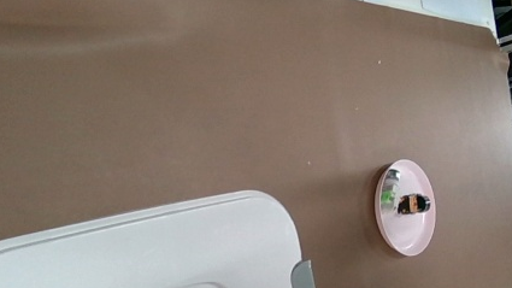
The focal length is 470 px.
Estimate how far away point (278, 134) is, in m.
0.703
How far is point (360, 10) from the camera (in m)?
0.872
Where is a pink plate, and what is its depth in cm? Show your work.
Pixel: (406, 234)
Opposite edges: (405, 160), (405, 254)
Span in pixels = 254 - 160 = 94 px
Actual span ≈ 18.0 cm
Distance = focal length · actual span / span in pixels = 470 · 18.0 / 94 = 90.0 cm
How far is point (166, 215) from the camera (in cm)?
40.2
